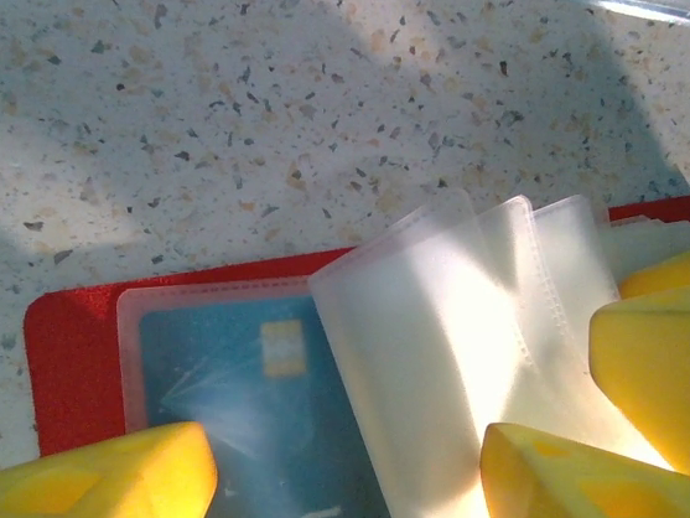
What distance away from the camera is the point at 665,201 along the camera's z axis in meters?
0.122

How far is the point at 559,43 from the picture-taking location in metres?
0.120

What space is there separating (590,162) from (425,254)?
2.10 inches

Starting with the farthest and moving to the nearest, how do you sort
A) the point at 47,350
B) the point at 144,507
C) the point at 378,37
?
the point at 378,37, the point at 47,350, the point at 144,507

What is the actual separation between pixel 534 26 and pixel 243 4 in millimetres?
69

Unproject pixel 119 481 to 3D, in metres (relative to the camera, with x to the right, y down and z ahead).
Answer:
(-0.031, 0.031, 0.065)

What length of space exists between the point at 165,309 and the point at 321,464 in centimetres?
4.3

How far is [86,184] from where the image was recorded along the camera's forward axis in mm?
93

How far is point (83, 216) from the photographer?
0.092 m

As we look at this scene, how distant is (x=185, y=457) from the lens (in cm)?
8.1

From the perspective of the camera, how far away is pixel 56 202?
3.58 inches

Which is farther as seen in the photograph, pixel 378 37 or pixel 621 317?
pixel 378 37

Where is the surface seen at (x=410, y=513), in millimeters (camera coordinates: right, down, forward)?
(13, 50, 93)

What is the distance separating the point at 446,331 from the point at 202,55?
7.5cm

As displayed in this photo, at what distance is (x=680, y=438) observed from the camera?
0.073 meters

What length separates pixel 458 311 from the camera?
3.83 inches

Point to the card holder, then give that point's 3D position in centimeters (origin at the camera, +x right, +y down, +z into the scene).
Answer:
[73,358], at (-5.1, 1.9, 8.9)

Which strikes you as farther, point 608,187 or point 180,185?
point 608,187
